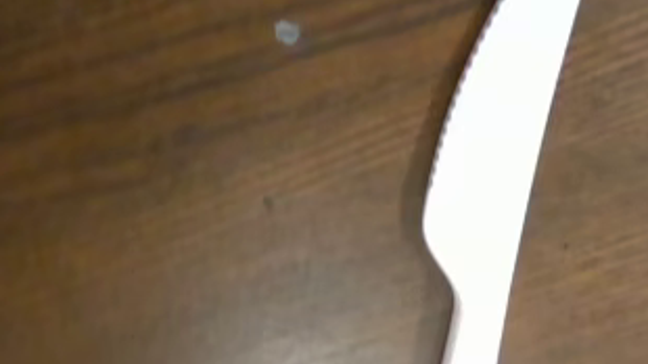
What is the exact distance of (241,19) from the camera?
14.3 cm

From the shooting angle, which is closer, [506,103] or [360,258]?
[506,103]

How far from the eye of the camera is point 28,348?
182mm

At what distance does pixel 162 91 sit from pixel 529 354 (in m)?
0.108

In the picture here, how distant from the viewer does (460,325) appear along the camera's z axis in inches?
6.45

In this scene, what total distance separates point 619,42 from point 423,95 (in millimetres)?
42

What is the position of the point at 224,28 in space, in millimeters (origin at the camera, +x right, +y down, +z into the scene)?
(-20, -32, 144)

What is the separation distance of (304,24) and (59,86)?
5.6 centimetres

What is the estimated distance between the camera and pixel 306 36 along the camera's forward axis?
0.143 metres

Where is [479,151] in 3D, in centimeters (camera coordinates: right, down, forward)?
(3.4, -0.7, 14.6)

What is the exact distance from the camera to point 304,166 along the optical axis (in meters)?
0.154

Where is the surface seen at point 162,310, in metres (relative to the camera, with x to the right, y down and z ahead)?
(-0.039, 0.032, 0.173)

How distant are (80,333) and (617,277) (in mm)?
134

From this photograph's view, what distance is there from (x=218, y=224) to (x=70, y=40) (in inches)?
2.00

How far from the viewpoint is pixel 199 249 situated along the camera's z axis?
0.542ft

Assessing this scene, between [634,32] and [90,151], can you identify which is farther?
[90,151]

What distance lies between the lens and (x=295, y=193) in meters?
0.157

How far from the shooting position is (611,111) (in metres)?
0.140

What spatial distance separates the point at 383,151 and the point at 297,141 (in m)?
0.019

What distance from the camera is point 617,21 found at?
133 mm
